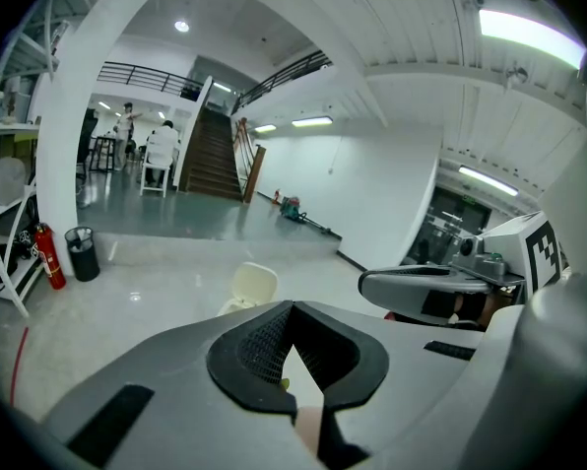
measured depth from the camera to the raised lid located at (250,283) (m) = 0.6
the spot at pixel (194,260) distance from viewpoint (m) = 1.2
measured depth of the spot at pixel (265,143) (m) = 5.1
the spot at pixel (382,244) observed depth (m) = 2.3
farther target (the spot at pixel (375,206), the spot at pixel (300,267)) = spot at pixel (375,206)
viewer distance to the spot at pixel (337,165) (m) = 2.9
